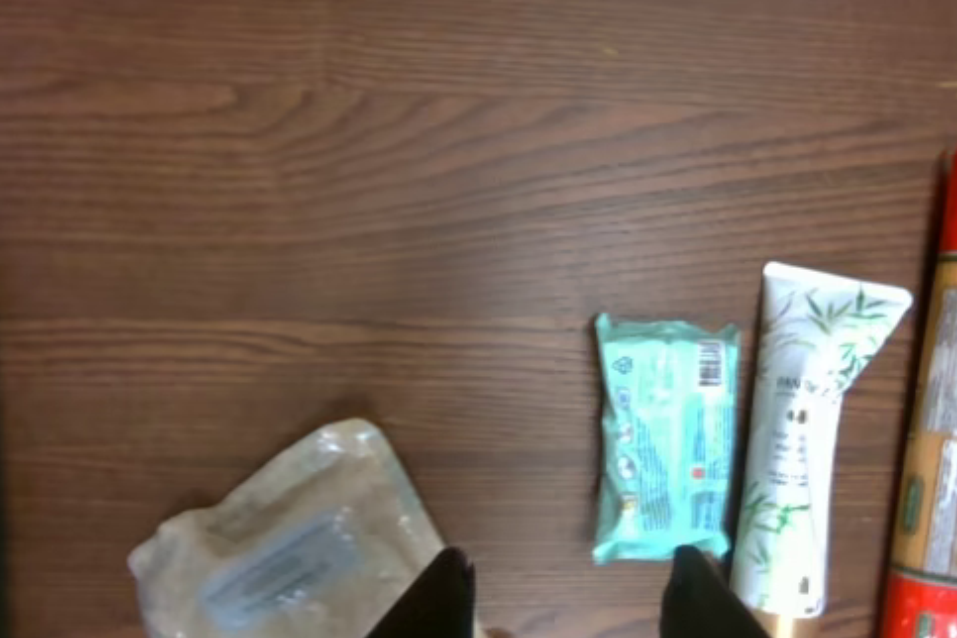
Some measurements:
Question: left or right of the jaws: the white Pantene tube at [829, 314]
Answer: right

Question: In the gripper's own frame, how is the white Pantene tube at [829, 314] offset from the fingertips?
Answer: right: 14.4 cm, down: 5.9 cm and forward: 24.6 cm

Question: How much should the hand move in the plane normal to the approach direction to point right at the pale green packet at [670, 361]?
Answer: right: 5.9 cm and down: 8.0 cm

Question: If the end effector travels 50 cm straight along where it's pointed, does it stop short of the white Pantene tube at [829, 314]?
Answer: no

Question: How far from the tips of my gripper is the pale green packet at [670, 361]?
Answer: 25.2 cm

